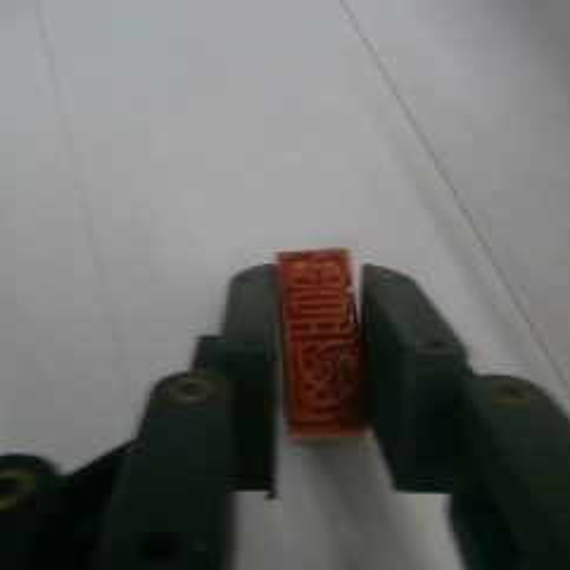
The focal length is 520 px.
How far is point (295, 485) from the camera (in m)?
0.110
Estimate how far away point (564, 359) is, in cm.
11.8
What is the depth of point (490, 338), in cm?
12.1
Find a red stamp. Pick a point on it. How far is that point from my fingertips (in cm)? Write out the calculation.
Where the fingertips would meet: pixel (313, 314), depth ≈ 11.2 cm
Red stamp: pixel (317, 343), depth ≈ 9.2 cm
Forward = object depth - fingertip depth = 9.2 - 11.2 = -2.0 cm
Right of the fingertips ≈ -0.1 cm
Down from the fingertips ≈ 0.4 cm
Distance = sqrt(forward^2 + right^2 + down^2) = sqrt((-2.0)^2 + (-0.1)^2 + 0.4^2) = 2.0 cm
